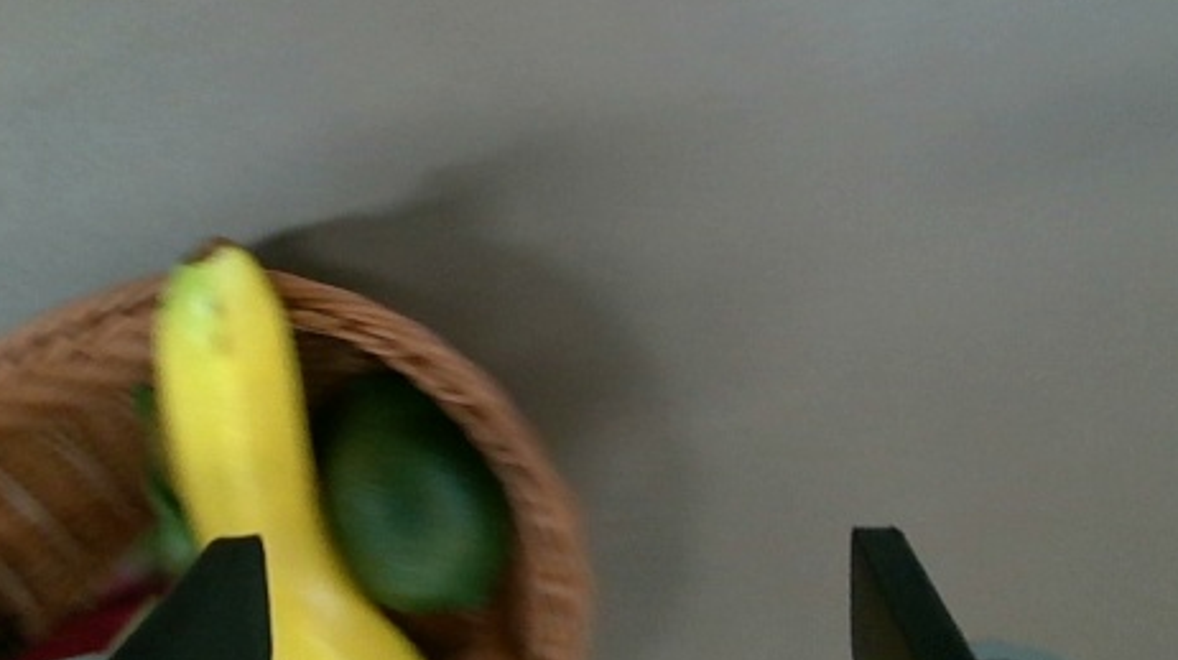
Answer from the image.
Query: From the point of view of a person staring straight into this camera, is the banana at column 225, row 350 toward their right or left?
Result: Right.
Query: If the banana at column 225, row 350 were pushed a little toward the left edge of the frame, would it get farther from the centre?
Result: Yes.
